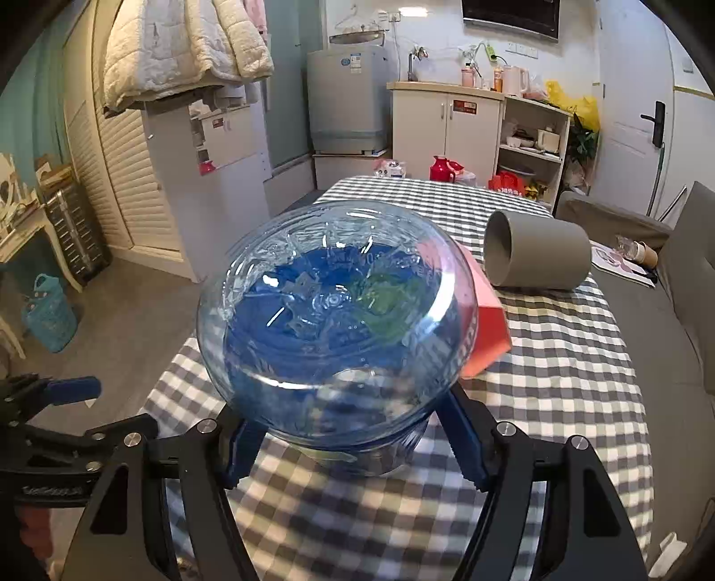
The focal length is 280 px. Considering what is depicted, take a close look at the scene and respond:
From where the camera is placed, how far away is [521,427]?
13.3 centimetres

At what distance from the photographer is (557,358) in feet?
0.544

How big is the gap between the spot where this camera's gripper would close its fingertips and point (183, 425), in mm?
127

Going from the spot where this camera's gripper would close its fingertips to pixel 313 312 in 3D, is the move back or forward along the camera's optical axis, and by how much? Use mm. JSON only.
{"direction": "back", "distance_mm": 56}

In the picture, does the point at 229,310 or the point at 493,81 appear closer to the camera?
the point at 229,310

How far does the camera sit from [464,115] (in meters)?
1.321

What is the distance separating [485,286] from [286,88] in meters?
1.821

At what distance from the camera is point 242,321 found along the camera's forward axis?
71 mm

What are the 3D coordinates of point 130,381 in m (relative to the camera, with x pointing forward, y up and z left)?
(0.707, -0.290, 0.812)

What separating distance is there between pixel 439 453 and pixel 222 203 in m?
1.328

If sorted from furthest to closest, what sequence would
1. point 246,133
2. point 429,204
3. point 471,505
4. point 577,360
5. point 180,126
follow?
point 246,133 > point 180,126 > point 429,204 > point 577,360 > point 471,505

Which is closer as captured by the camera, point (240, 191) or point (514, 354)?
point (514, 354)

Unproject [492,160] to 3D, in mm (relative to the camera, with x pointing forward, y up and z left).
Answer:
(1435, 886, -854)

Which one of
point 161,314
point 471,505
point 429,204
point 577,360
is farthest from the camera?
point 161,314

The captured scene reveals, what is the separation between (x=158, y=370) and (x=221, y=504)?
978mm

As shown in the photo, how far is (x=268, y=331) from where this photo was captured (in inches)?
2.72

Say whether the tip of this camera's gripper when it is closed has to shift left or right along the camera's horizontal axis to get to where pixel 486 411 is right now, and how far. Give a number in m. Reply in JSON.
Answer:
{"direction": "right", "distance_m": 0.043}

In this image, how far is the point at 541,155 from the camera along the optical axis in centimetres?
131.7

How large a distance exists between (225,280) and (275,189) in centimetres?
166.4

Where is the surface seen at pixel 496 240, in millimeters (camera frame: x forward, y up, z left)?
(247, 59, -139)

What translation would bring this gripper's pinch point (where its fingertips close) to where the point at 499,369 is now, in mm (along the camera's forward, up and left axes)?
(40, -12, -97)

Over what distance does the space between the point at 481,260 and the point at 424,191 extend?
207 mm

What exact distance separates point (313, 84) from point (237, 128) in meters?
0.734

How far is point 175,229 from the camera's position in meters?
0.941

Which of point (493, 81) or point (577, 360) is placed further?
point (493, 81)

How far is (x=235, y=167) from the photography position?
3.746 feet

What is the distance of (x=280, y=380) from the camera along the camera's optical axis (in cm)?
6.0
